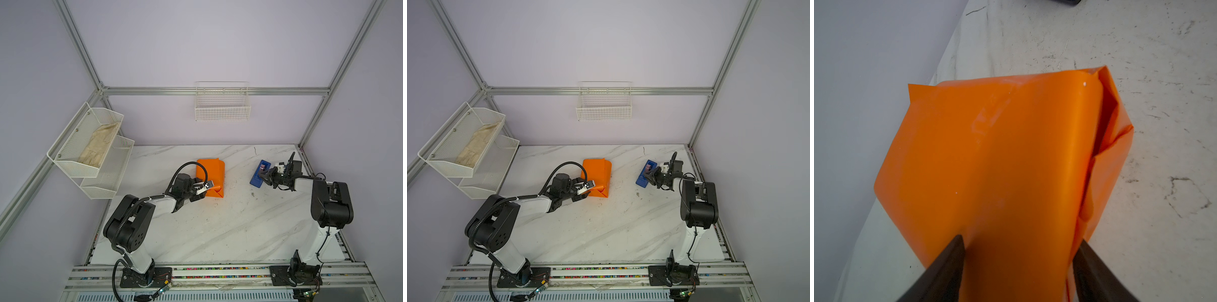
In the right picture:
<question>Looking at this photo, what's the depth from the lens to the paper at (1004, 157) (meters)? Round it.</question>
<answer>Depth: 0.10 m.</answer>
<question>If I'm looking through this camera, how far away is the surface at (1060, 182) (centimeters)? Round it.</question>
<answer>About 7 cm from the camera.</answer>
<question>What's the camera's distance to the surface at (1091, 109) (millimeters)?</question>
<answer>I'd say 76 mm.</answer>
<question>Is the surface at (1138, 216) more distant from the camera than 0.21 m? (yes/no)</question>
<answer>No.</answer>
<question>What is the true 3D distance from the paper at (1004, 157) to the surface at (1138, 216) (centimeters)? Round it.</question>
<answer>Around 11 cm, point to point.</answer>
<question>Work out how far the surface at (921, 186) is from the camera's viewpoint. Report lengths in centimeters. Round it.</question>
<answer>Roughly 14 cm.</answer>
